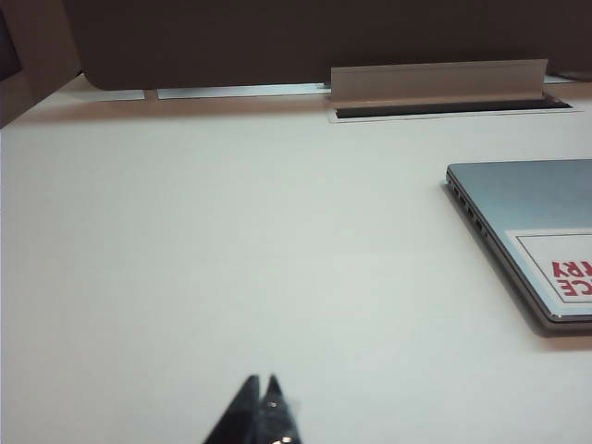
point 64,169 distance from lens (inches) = 20.4
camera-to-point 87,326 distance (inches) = 11.8
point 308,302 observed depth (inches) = 12.3
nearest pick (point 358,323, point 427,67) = point 358,323
